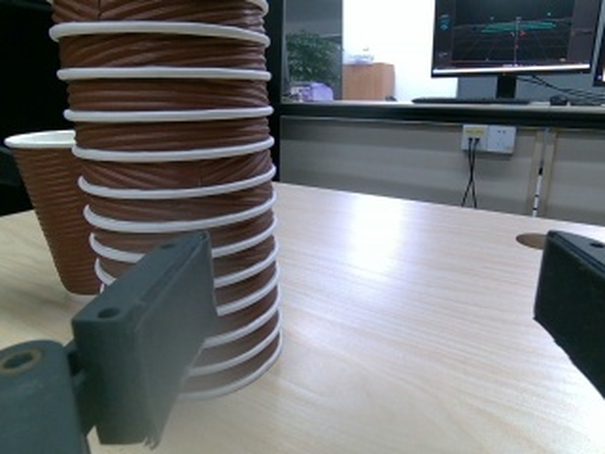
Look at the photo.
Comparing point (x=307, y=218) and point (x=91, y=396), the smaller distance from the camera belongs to point (x=91, y=396).
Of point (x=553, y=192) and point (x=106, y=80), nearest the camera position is point (x=106, y=80).
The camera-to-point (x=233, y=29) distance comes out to 6.2 inches.
